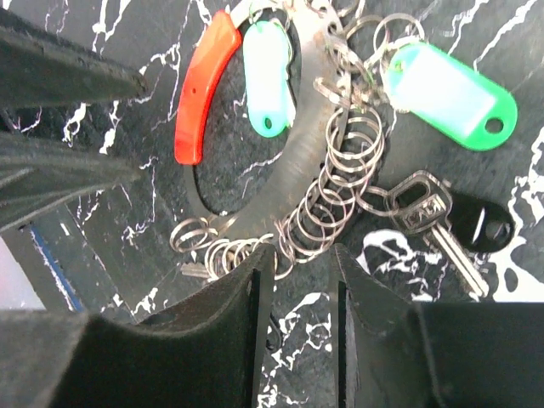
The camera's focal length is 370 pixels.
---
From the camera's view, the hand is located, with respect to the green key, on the left.
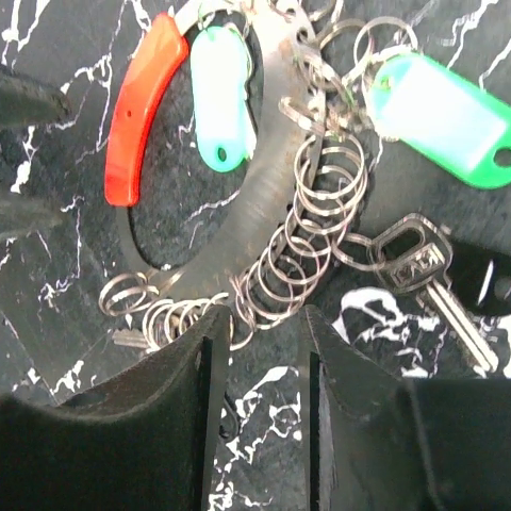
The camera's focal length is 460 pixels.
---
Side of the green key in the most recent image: right.
